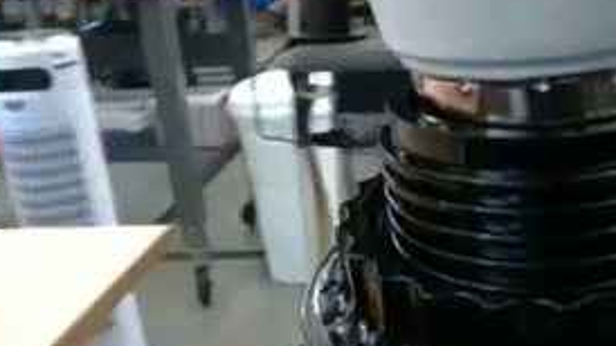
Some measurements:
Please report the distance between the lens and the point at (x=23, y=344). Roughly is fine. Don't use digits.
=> Twenty-eight inches
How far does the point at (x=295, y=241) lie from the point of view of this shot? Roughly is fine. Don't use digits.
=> Ninety-two inches
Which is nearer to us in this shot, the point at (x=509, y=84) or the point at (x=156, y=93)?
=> The point at (x=509, y=84)
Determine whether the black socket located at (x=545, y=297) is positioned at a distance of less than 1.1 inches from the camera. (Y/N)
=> N
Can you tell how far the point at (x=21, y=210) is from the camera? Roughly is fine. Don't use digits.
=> Fifty-nine inches
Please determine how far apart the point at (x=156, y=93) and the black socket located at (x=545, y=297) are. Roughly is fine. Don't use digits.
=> Ninety inches
